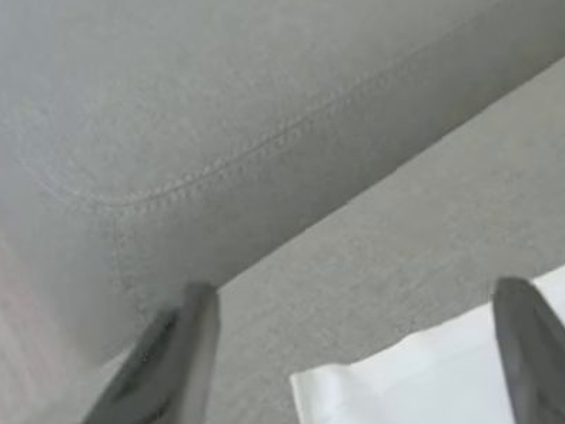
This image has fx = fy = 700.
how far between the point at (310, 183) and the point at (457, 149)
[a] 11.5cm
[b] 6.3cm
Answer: a
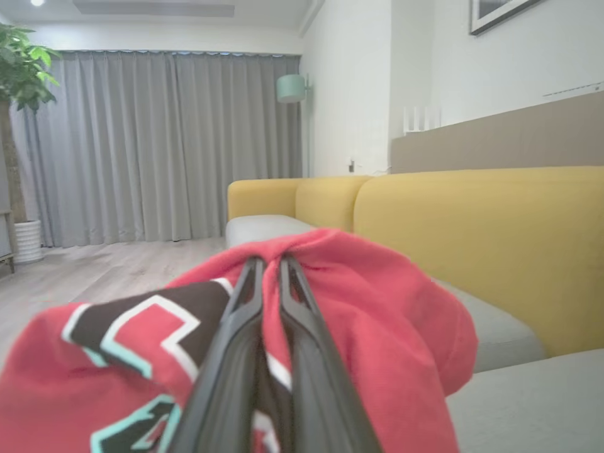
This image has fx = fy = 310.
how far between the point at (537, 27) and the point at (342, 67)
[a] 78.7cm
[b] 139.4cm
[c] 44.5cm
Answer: b
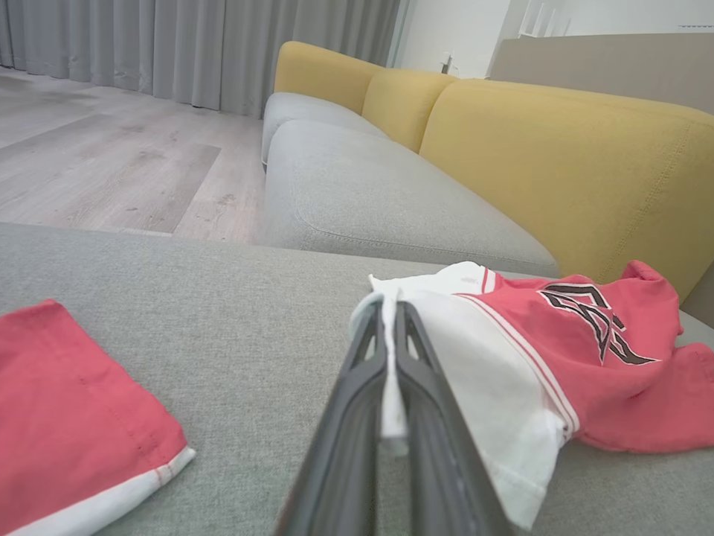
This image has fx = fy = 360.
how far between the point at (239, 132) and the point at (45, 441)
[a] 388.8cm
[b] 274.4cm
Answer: b
